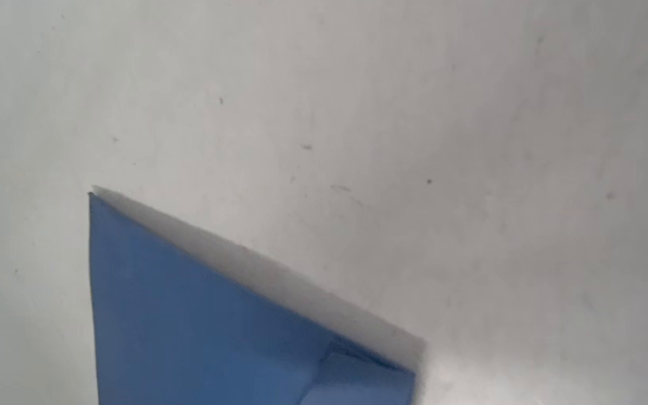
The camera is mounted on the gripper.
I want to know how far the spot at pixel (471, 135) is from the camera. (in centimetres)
The spot at pixel (471, 135) is at a depth of 9.1 centimetres.
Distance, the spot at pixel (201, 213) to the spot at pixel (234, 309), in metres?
Taking depth into account, the spot at pixel (201, 213) and the spot at pixel (234, 309) are 0.024 metres apart.
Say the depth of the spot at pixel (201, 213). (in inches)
The spot at pixel (201, 213) is at a depth of 5.3 inches.
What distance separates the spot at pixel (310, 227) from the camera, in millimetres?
The camera sees the spot at pixel (310, 227) at a depth of 115 millimetres.
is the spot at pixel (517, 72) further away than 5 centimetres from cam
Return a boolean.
true
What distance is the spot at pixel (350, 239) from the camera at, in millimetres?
The camera sees the spot at pixel (350, 239) at a depth of 109 millimetres.
